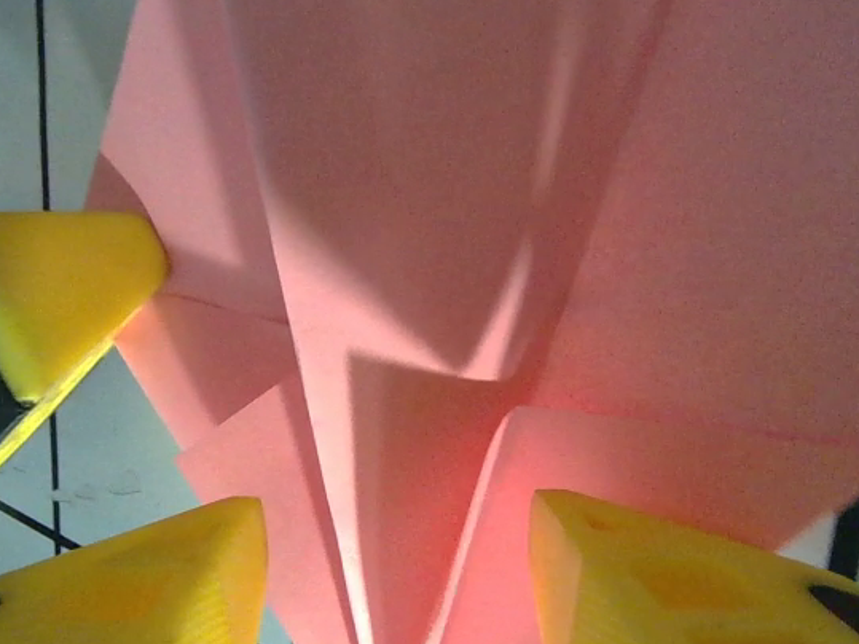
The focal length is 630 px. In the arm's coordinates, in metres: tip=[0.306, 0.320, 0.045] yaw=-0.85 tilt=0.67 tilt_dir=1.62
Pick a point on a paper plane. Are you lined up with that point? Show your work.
Paper plane: pixel (477, 193)
Going straight down, the gripper lands at: (468, 474)
Error right in the picture ~ 0.003 m
Error up in the picture ~ 0.051 m
Picture right, in the arm's axes = (cos(yaw), sin(yaw)) = (cos(-0.85), sin(-0.85)) = (0.660, -0.751)
Picture up, in the arm's axes = (-sin(yaw), cos(yaw)) = (0.751, 0.660)
Move = error right * picture right + error up * picture up = 0.003 * (0.660, -0.751) + 0.051 * (0.751, 0.660) = (0.040, 0.031) m
Target = tip + move = (0.306, 0.320) + (0.040, 0.031) = (0.346, 0.351) m
Distance to move = sqrt(0.040**2 + 0.031**2) = 0.051 m
Lined up (within 0.02 m)? 0.051 >= 0.02, so no
